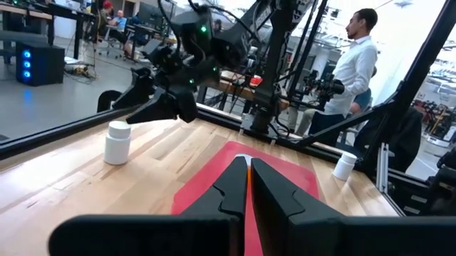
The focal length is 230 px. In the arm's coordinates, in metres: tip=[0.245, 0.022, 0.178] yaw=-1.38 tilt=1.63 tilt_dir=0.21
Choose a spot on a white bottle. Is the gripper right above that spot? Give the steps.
White bottle: at (116, 146)
Spot straight below the gripper: below the image
Gap right in the image ≈ -0.175 m
Gap up in the image ≈ 0.274 m
Image right, in the arm's axes = (cos(yaw), sin(yaw)) = (cos(-1.38), sin(-1.38)) = (0.190, -0.982)
Image up, in the arm's axes = (-sin(yaw), cos(yaw)) = (0.982, 0.190)
Move = gap right × image right + gap up × image up = -0.175 × (0.190, -0.982) + 0.274 × (0.982, 0.190) = (0.236, 0.224) m
New position = tip + move = (0.245, 0.022) + (0.236, 0.224) = (0.481, 0.246) m
Length of the move = √(0.236² + 0.224²) = 0.325 m
Lined up (within 0.02 m)? 0.325 ≥ 0.02, so no
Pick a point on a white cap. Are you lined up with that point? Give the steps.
White cap: at (119, 130)
Spot straight below the gripper: below the image
Gap right in the image ≈ -0.175 m
Gap up in the image ≈ 0.274 m
Image right, in the arm's axes = (cos(yaw), sin(yaw)) = (cos(-1.38), sin(-1.38)) = (0.190, -0.982)
Image up, in the arm's axes = (-sin(yaw), cos(yaw)) = (0.982, 0.190)
Move = gap right × image right + gap up × image up = -0.175 × (0.190, -0.982) + 0.274 × (0.982, 0.190) = (0.236, 0.224) m
New position = tip + move = (0.245, 0.022) + (0.236, 0.224) = (0.481, 0.246) m
Length of the move = √(0.236² + 0.224²) = 0.325 m
Lined up (within 0.02 m)? 0.325 ≥ 0.02, so no
